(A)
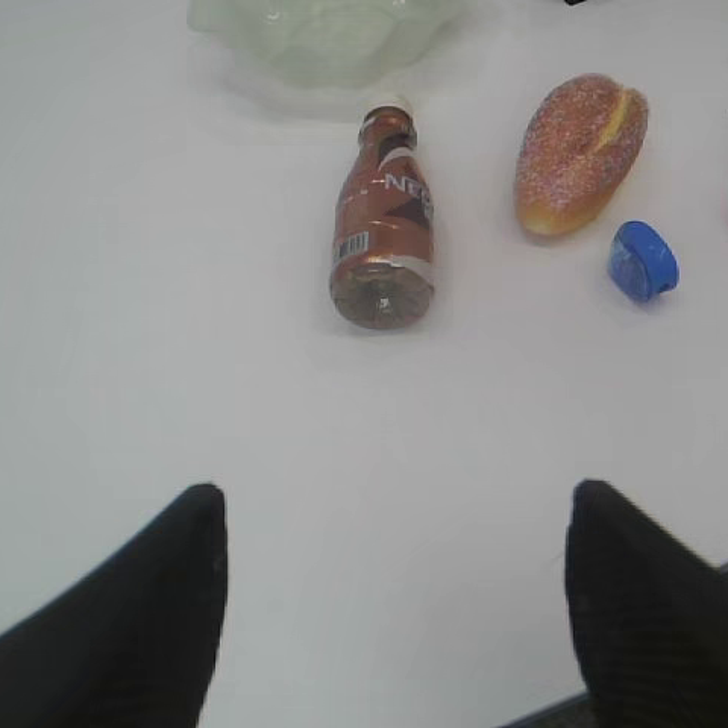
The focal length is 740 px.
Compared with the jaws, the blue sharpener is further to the right in the image.
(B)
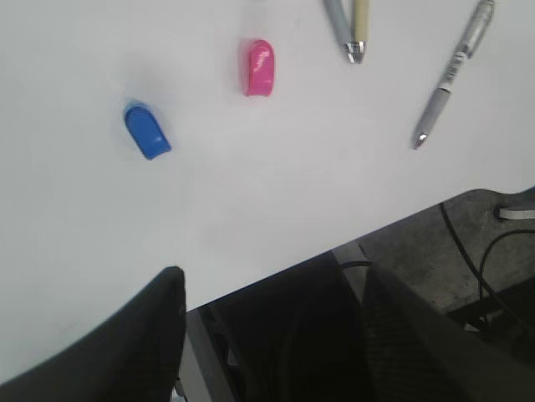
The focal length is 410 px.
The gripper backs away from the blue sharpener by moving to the right.
